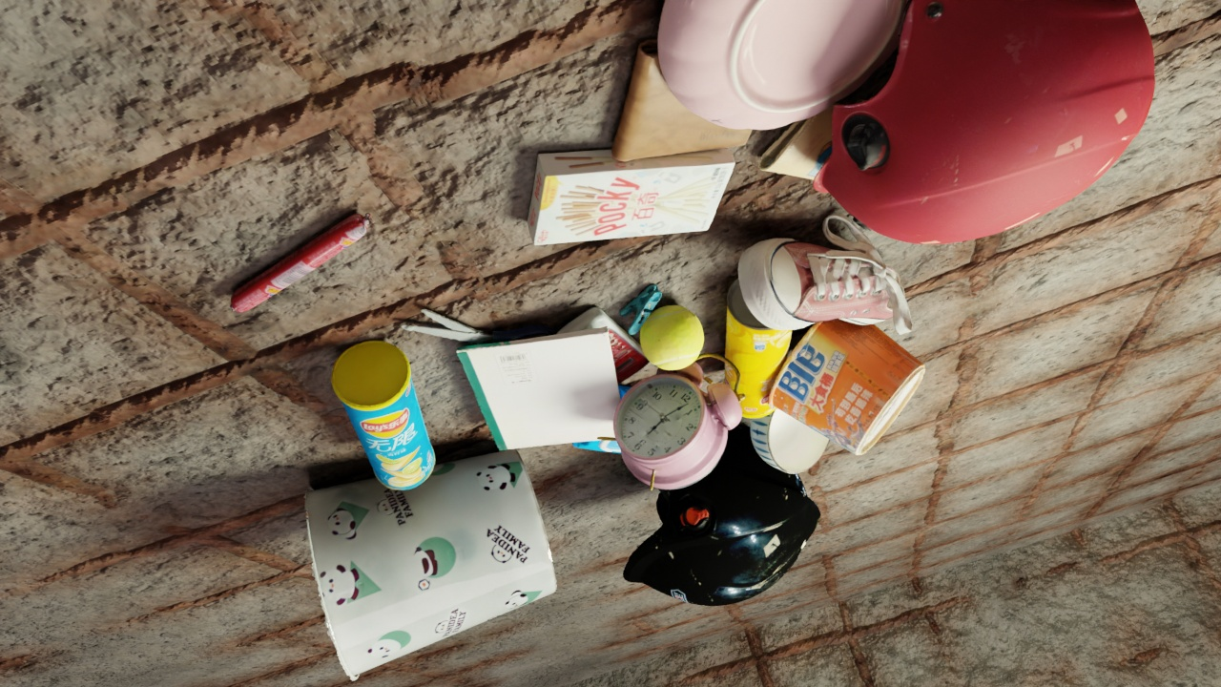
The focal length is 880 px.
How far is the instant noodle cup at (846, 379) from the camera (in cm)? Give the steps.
Edges: (793, 348), (901, 412)
Actual span parallel to the image plane: about 13.8 cm
Span in the image = sqrt((901 - 793)^2 + (412 - 348)^2) = 126 px
Distance from the camera = focal length * actual span / span in the image = 880 * 13.8 / 126 = 96.4 cm
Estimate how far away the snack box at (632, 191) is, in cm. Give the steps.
Edges: (531, 199), (726, 188)
Actual span parallel to the image plane: about 15.7 cm
Span in the image = sqrt((726 - 531)^2 + (199 - 188)^2) = 195 px
Distance from the camera = focal length * actual span / span in the image = 880 * 15.7 / 195 = 70.9 cm
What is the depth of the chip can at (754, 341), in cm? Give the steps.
Edges: (736, 280), (757, 419)
Actual span parallel to the image plane: about 15.2 cm
Span in the image = sqrt((757 - 736)^2 + (419 - 280)^2) = 141 px
Distance from the camera = focal length * actual span / span in the image = 880 * 15.2 / 141 = 94.9 cm
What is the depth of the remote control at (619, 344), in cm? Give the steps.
Edges: (575, 317), (636, 373)
Actual span parallel to the image plane: about 8.6 cm
Span in the image = sqrt((636 - 575)^2 + (373 - 317)^2) = 83 px
Distance from the camera = focal length * actual span / span in the image = 880 * 8.6 / 83 = 91.2 cm
